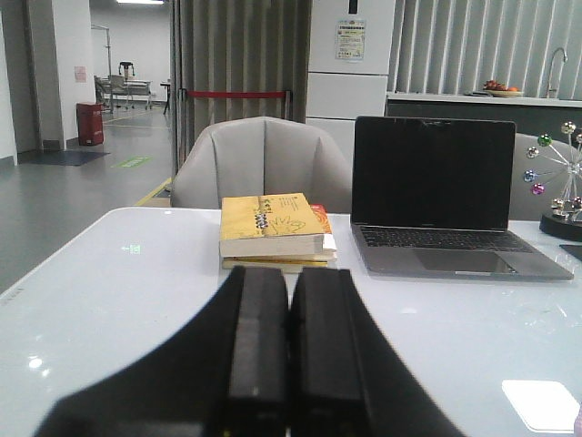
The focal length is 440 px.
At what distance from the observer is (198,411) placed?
2.55 inches

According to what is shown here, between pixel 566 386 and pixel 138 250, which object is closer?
pixel 566 386

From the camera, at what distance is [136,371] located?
0.072 m

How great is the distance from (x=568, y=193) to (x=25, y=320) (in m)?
0.961

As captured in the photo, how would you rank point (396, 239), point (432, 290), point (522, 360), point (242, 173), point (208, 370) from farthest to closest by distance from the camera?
point (242, 173) → point (396, 239) → point (432, 290) → point (522, 360) → point (208, 370)

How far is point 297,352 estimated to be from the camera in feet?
0.276

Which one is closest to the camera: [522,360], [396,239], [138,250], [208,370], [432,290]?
[208,370]

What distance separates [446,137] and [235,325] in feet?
2.753

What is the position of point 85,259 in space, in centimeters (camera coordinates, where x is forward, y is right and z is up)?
(69.0, -31.7, -9.5)

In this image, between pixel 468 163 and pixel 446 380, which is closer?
pixel 446 380

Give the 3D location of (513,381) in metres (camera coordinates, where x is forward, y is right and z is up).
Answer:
(0.439, 0.216, -0.178)

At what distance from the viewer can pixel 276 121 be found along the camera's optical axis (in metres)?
1.326

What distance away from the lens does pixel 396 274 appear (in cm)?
66.7

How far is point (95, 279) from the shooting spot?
62.7 cm

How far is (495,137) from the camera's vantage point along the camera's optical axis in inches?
33.83

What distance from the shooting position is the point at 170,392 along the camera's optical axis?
0.223ft

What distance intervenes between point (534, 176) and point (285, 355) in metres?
0.954

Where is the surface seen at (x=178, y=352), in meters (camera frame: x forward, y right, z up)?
(0.079, -0.020, -0.027)

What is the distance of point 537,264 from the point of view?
707 mm

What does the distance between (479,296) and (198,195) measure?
76.4 cm

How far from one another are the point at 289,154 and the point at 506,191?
1.997 feet

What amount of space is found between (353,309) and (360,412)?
1.15 inches

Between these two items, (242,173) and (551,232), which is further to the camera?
(242,173)
